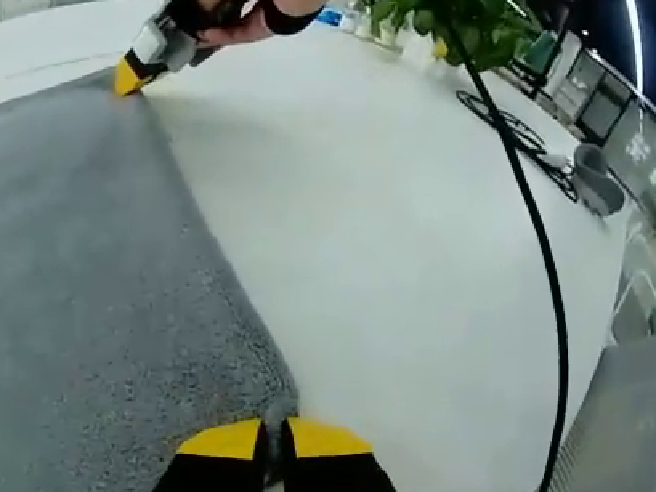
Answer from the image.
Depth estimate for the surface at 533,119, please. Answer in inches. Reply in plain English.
Its depth is about 35.4in.
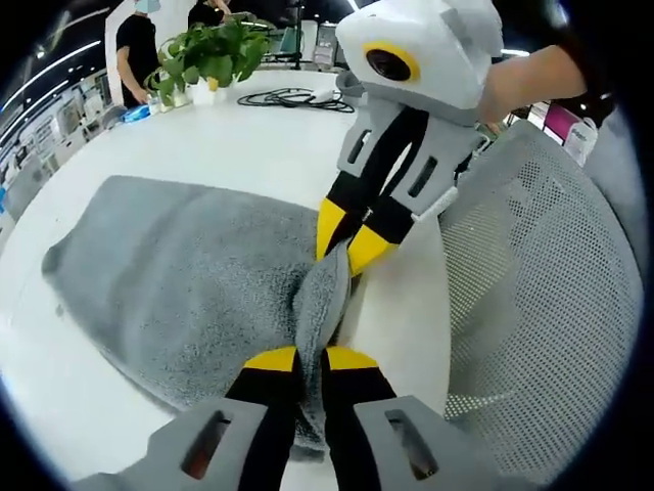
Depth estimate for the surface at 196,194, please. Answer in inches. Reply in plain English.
Its depth is about 7.4in.
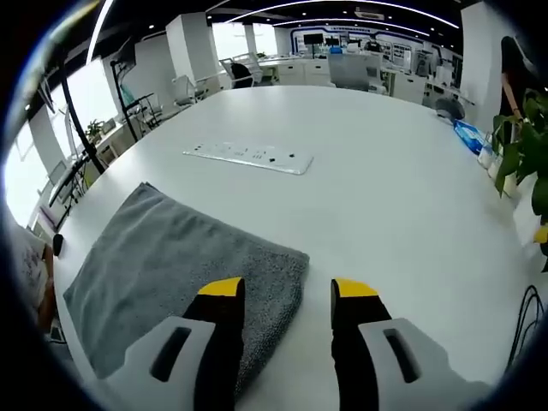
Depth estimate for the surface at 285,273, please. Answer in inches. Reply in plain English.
Its depth is about 6.4in.
